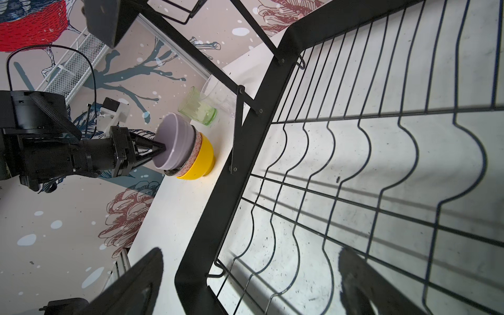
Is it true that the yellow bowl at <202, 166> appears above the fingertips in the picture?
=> yes
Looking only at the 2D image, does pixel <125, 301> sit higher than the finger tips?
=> no
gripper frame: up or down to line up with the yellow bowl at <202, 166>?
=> down
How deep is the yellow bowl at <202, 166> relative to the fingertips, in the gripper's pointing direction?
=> 27.9cm
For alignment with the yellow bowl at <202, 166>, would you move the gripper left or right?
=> left
